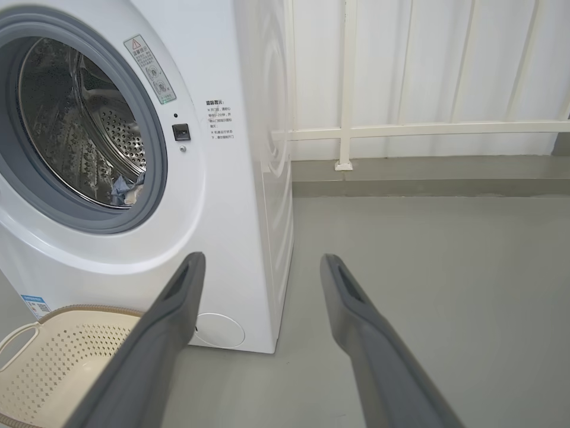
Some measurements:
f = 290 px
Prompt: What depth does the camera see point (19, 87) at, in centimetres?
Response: 40.9

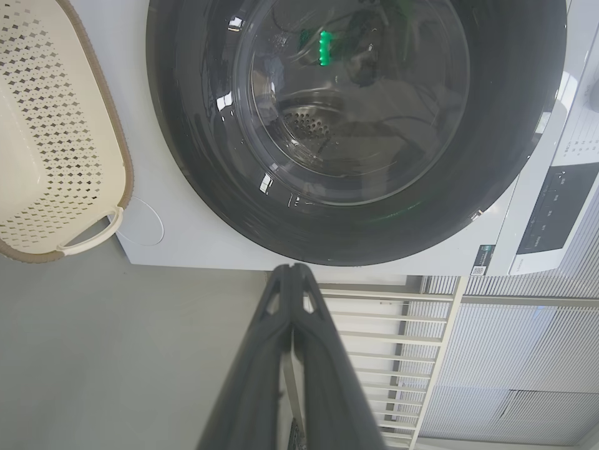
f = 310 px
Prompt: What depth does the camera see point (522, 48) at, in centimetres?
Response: 29.6

